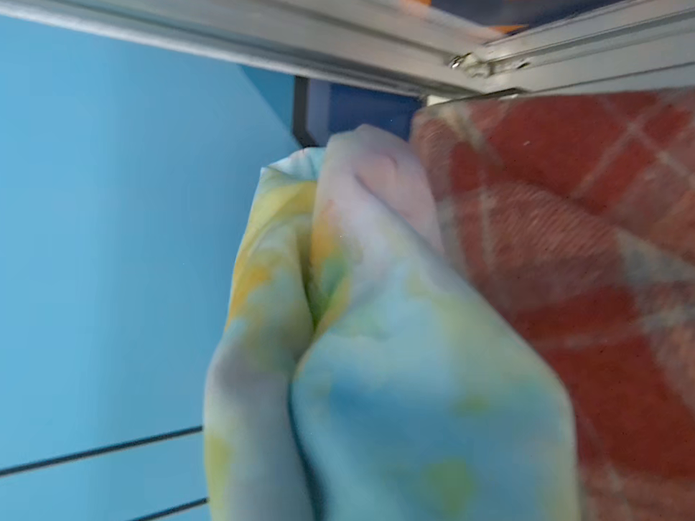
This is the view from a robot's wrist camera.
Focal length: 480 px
Which has the larger depth value, the spot at pixel [571, 154] or the spot at pixel [100, 359]?
=> spot at pixel [100, 359]
How far off is the spot at pixel [99, 460] from whoever took this picture (millimetres)? Just the number.
=> 223
What distance separates the spot at pixel [184, 293] from the camera (millimetres)? Just the number.
=> 239
Looking at this photo, is the spot at pixel [67, 13] or the spot at pixel [683, 140] farther from where the picture was taken?
=> spot at pixel [67, 13]
What is the depth value of the spot at pixel [68, 331] (millimetres)? Just the number.
=> 207
